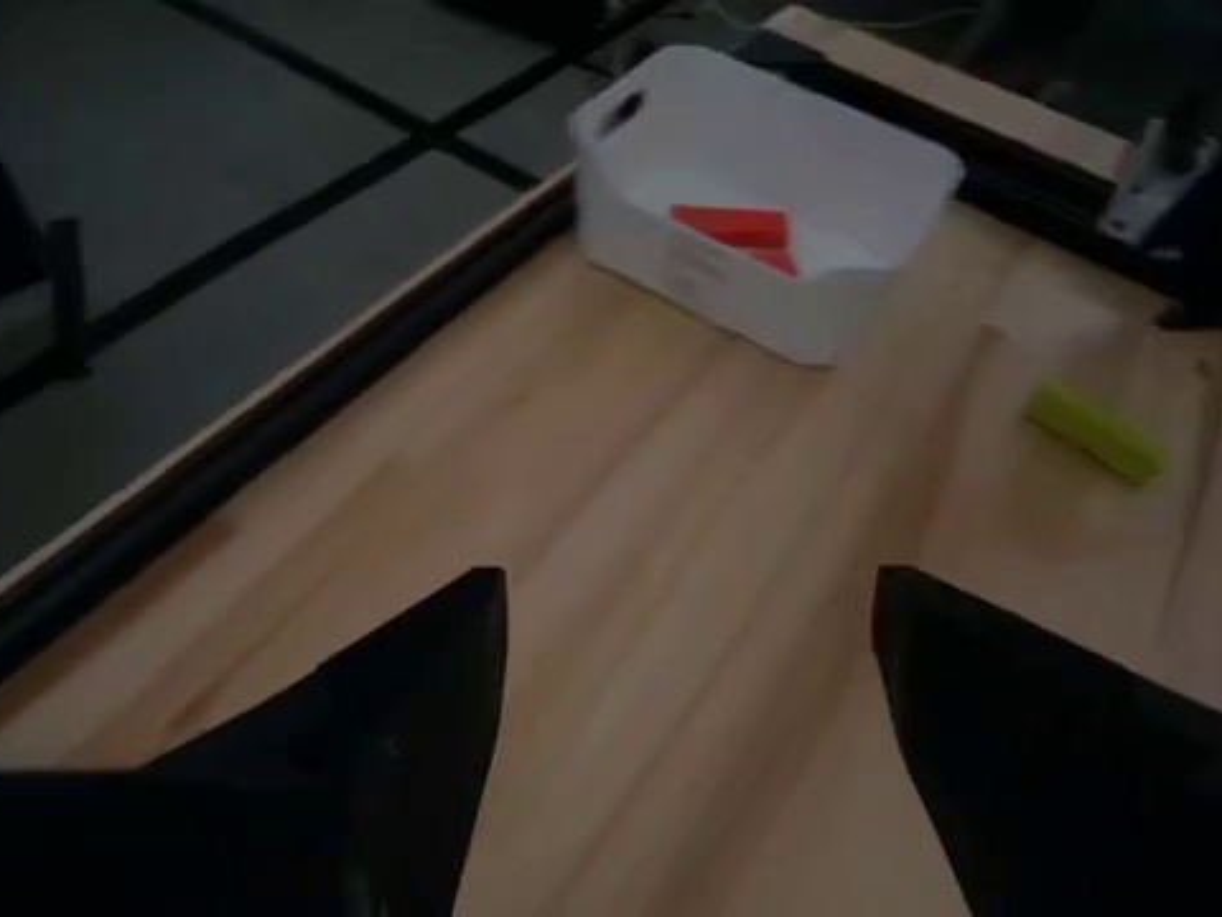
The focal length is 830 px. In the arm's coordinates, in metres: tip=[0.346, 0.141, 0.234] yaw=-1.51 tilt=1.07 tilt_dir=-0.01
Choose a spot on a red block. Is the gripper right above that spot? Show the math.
Red block: pixel (757, 227)
Going straight down, the gripper lands: below the image
Gap right in the image ≈ 0.101 m
Gap up in the image ≈ 0.394 m
Image right, in the arm's axes = (cos(yaw), sin(yaw)) = (cos(-1.51), sin(-1.51)) = (0.061, -0.998)
Image up, in the arm's axes = (-sin(yaw), cos(yaw)) = (0.998, 0.061)
Move = gap right * image right + gap up * image up = 0.101 * (0.061, -0.998) + 0.394 * (0.998, 0.061) = (0.399, -0.077) m
Goal = tip + move = (0.346, 0.141) + (0.399, -0.077) = (0.745, 0.064) m
Length of the move = sqrt(0.399^2 + (-0.077)^2) = 0.406 m
Lined up (within 0.02 m)? 0.406 >= 0.02, so no
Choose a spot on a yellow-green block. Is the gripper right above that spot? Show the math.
Yellow-green block: pixel (1062, 411)
Going straight down, the gripper lands: below the image
Gap right in the image ≈ 0.265 m
Gap up in the image ≈ 0.265 m
Image right, in the arm's axes = (cos(yaw), sin(yaw)) = (cos(-1.51), sin(-1.51)) = (0.061, -0.998)
Image up, in the arm's axes = (-sin(yaw), cos(yaw)) = (0.998, 0.061)
Move = gap right * image right + gap up * image up = 0.265 * (0.061, -0.998) + 0.265 * (0.998, 0.061) = (0.281, -0.248) m
Goal = tip + move = (0.346, 0.141) + (0.281, -0.248) = (0.627, -0.107) m
Length of the move = sqrt(0.281^2 + (-0.248)^2) = 0.375 m
Lined up (within 0.02 m)? 0.375 >= 0.02, so no
